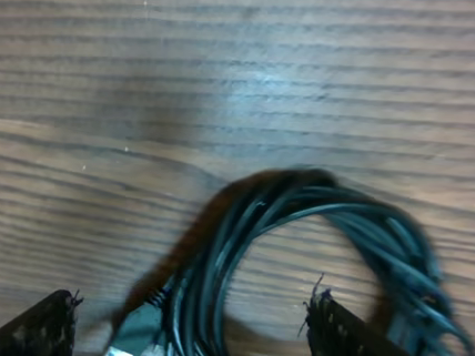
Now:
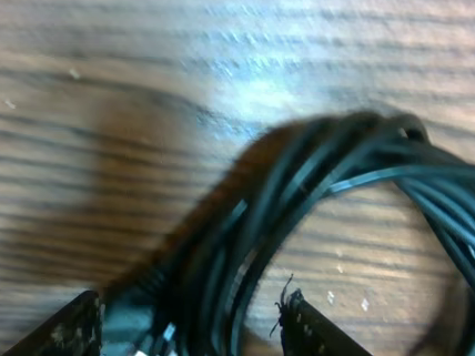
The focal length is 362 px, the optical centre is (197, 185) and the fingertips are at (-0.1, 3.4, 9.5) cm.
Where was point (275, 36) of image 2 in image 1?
[260, 128]
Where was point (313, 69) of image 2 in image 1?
[286, 150]
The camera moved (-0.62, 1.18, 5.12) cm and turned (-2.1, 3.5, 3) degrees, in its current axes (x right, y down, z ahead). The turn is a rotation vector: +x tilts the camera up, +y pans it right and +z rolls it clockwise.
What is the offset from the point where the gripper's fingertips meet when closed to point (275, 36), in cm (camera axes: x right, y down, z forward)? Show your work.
Match in image 1: (260, 128)
Lens distortion: small
With the camera's turn undone = (260, 128) rotated by (2.1, -3.5, -3) degrees = (234, 112)
Disparity in y = 112 - 36 = 76 px
Pixels from centre = 112 - 185 = -73 px
Depth = (focal length · move down - pixels from centre · move ahead) / disparity = (362 · 1.18 - (-73) · 5.12) / 76 = (427.16 - (-373.76)) / 76 = 800.92 / 76 = 10.5 cm
Right of the camera = (x - centre x) · depth / focal length = (275 - 197) · 10.5 / 362 = 2.3 cm
Down from the camera = (y - centre y) · depth / focal length = (36 - 185) · 10.5 / 362 = -4.3 cm
From the fingertips = (right, down, depth) - fingertips = (2.3, -4.3, 10.5) - (-0.1, 3.4, 9.5) = (2.4, -7.7, 1.0) cm
Between the fingers? no
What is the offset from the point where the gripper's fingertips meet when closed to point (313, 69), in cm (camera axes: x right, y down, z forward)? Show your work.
Match in image 1: (286, 150)
Lens distortion: small
With the camera's turn undone = (286, 150) rotated by (2.1, -3.5, -3) degrees = (261, 133)
Disparity in y = 133 - 69 = 64 px
Pixels from centre = 133 - 185 = -52 px
Depth = (focal length · move down - pixels from centre · move ahead) / disparity = (362 · 1.18 - (-52) · 5.12) / 64 = (427.16 - (-266.24)) / 64 = 693.4 / 64 = 10.8 cm
Right of the camera = (x - centre x) · depth / focal length = (313 - 197) · 10.8 / 362 = 3.5 cm
Down from the camera = (y - centre y) · depth / focal length = (69 - 185) · 10.8 / 362 = -3.5 cm
From the fingertips = (right, down, depth) - fingertips = (3.5, -3.5, 10.8) - (-0.1, 3.4, 9.5) = (3.6, -6.9, 1.3) cm
Between the fingers? no
